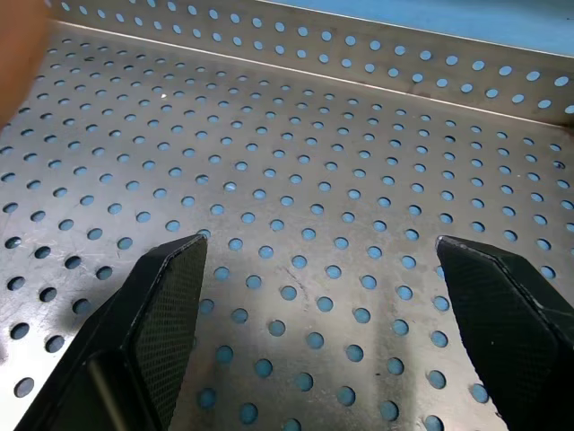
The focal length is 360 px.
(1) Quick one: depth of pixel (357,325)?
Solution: 5.4 in
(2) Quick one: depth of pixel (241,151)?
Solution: 7.3 in
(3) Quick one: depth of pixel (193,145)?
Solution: 7.4 in
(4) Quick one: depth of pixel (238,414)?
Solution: 4.7 in
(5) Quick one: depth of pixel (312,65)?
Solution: 8.8 in
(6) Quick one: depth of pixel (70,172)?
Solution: 6.9 in
